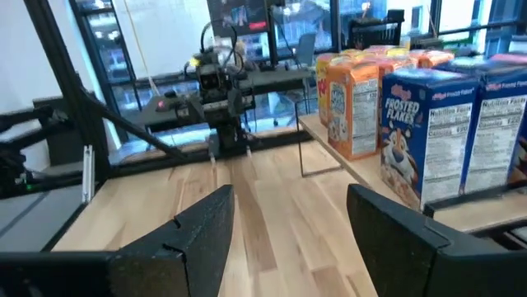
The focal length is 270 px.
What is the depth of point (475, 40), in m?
3.74
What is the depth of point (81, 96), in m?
0.67
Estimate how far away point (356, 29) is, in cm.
222.2
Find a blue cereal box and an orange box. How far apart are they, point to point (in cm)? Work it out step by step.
Blue cereal box: at (429, 95), depth ≈ 20.7 cm
Orange box: at (352, 77), depth ≈ 32.0 cm
Offset across the image ≈ 5.0 cm
Depth offset = 32.0 − 20.7 = 11.3 cm
Total distance = √(offset across the image² + depth offset²) = √(5.0² + 11.3²) = 12.4 cm
